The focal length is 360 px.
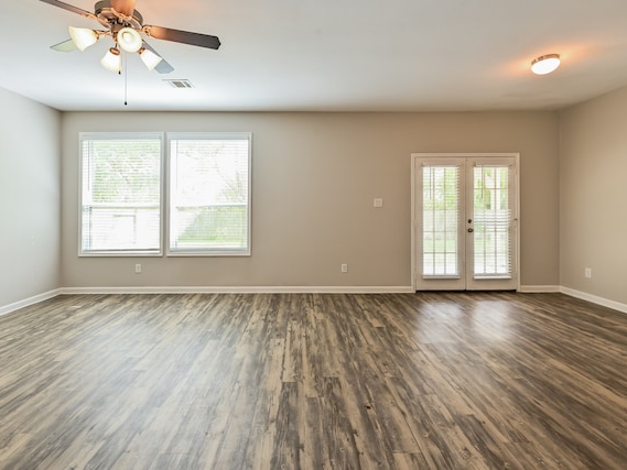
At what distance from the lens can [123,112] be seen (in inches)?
218

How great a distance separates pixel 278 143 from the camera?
551 centimetres

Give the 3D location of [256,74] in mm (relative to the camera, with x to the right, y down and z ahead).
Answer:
(-639, -1805, 4018)

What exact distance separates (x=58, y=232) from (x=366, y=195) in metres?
4.70

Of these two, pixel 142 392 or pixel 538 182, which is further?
pixel 538 182

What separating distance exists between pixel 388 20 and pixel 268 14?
3.16 feet

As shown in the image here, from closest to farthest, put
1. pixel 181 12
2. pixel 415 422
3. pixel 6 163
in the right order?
pixel 415 422
pixel 181 12
pixel 6 163

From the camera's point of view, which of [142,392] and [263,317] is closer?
[142,392]

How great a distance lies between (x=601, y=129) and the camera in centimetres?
467

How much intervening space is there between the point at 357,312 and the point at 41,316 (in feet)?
12.4

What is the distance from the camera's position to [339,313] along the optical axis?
4.38 m

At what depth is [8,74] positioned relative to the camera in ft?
13.4

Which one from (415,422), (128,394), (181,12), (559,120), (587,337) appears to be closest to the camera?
(415,422)

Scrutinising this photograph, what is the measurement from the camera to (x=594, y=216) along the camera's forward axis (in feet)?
15.8

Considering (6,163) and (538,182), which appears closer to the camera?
(6,163)

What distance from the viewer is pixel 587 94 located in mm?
4618

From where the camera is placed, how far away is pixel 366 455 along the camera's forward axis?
1725mm

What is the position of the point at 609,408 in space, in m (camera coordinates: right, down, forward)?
(1.80, 1.05, 2.11)

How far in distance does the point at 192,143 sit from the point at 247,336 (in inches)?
133

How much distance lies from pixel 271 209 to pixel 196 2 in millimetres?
3145

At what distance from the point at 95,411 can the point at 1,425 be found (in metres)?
0.45

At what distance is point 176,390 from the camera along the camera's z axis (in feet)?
7.96

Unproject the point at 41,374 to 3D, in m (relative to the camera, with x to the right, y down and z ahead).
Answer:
(-2.01, 1.03, 2.69)
